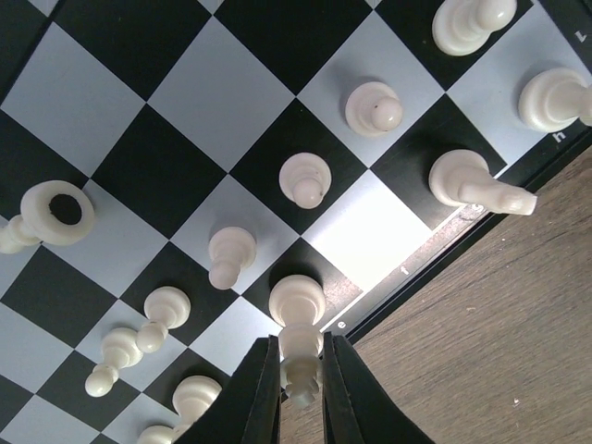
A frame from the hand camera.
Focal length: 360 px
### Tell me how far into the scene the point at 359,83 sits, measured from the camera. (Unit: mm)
That's 106 mm.

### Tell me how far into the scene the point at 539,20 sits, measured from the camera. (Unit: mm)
That's 101 mm.

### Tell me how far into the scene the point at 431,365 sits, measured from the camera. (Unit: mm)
That's 164 mm.

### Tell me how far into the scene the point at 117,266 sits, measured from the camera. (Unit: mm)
That's 127 mm.

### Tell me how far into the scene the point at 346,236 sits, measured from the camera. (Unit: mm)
That's 123 mm.

